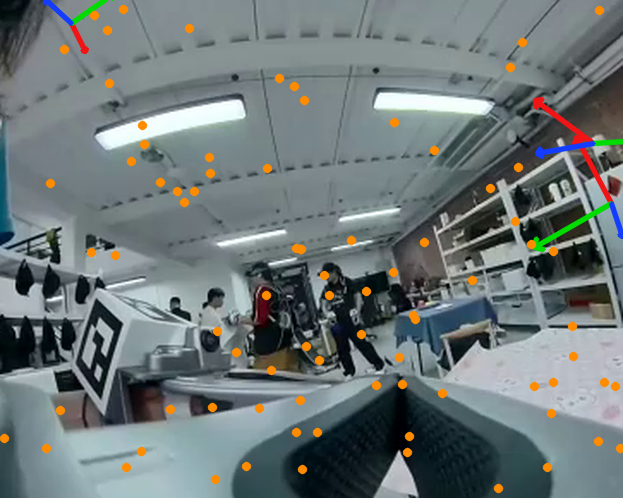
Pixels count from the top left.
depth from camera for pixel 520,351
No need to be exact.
Around 64 centimeters.

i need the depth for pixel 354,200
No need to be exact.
Somewhere near 487 centimeters.

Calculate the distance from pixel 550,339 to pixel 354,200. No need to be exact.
Roughly 444 centimeters in a straight line.

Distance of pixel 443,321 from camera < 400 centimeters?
Yes.

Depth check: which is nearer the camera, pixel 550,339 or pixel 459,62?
It's pixel 550,339.

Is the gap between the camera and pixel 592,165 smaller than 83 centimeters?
No.

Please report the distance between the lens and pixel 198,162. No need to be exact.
Pixel 198,162 sits about 303 centimeters away.

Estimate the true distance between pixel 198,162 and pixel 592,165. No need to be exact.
Straight line: 449 centimeters.

